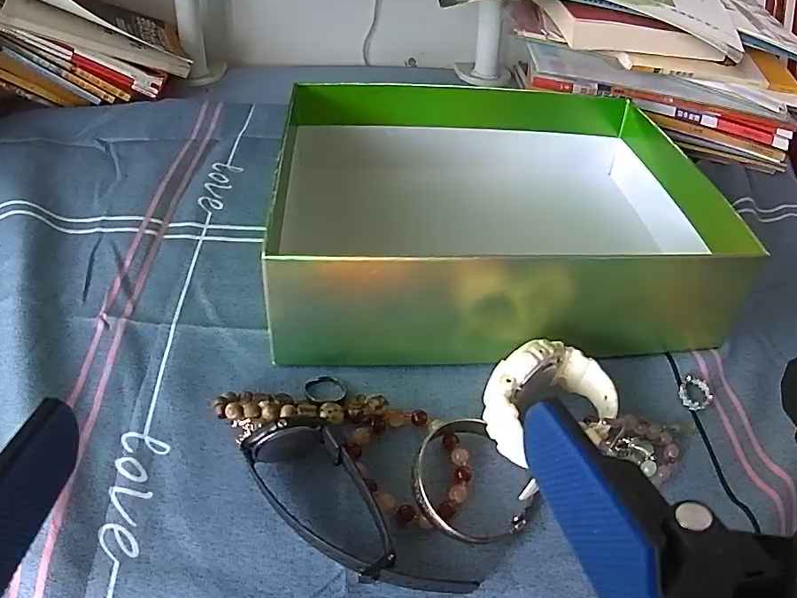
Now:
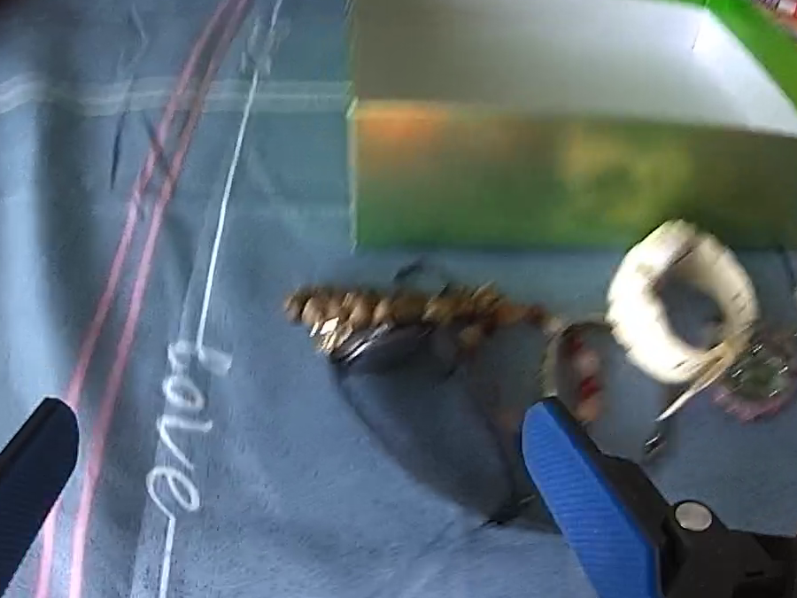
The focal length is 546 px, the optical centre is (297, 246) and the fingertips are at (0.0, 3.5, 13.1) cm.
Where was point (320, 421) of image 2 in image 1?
[236, 495]
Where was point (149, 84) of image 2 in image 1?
[120, 214]
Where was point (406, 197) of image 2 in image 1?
[313, 327]
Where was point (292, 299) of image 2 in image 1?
[217, 401]
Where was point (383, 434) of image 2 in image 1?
[284, 507]
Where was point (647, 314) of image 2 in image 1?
[512, 417]
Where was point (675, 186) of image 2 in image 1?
[556, 306]
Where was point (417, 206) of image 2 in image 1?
[323, 334]
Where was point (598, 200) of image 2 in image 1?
[481, 323]
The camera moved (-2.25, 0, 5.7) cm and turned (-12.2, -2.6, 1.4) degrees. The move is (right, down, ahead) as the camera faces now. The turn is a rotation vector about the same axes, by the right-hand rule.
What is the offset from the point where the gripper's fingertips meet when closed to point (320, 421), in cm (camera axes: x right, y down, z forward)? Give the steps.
Match in image 1: (236, 495)
Lens distortion: too large to triangulate
Depth by eye ~ 18.1 cm
Right of the camera ~ 0.8 cm
Down from the camera ~ 6.0 cm
From the fingertips = (right, down, depth) - fingertips = (0.8, 6.0, 18.1) - (0.0, 3.5, 13.1) = (0.8, 2.5, 5.0) cm
Is that point where the fingertips would close? no
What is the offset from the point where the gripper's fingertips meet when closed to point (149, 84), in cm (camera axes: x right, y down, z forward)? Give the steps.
Match in image 1: (120, 214)
Lens distortion: too large to triangulate
Depth by eye ~ 32.8 cm
Right of the camera ~ -9.5 cm
Down from the camera ~ -10.3 cm
From the fingertips = (right, down, depth) - fingertips = (-9.5, -10.3, 32.8) - (0.0, 3.5, 13.1) = (-9.5, -13.8, 19.7) cm
Is that point where the fingertips would close? no
